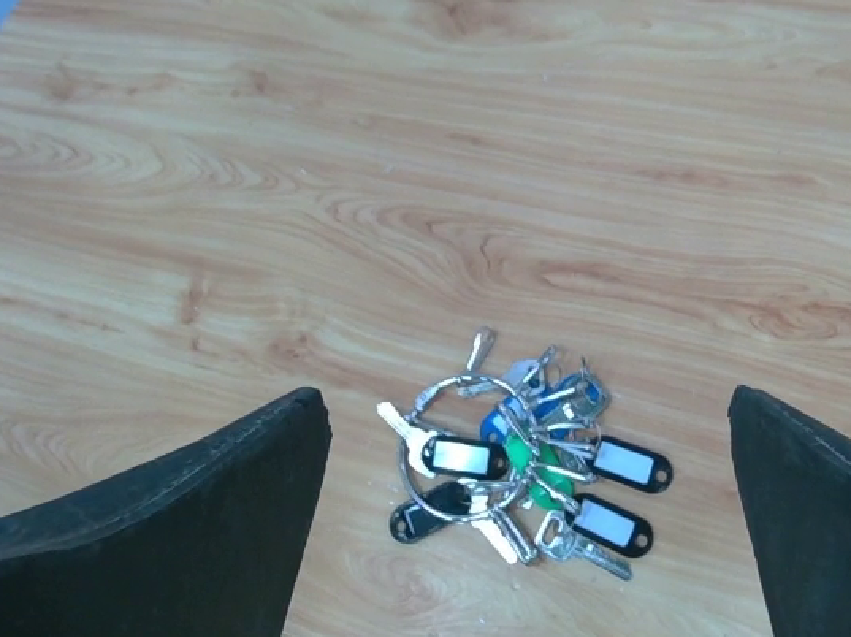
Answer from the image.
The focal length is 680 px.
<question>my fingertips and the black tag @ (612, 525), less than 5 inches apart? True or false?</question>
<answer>False</answer>
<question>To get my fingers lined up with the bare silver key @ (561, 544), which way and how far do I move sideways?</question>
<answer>Right 0.9 inches</answer>
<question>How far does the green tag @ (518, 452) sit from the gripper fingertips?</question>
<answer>9.1 inches</answer>
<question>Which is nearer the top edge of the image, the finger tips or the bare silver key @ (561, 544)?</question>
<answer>The finger tips</answer>
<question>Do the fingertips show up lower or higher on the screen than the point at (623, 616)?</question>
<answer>Higher</answer>
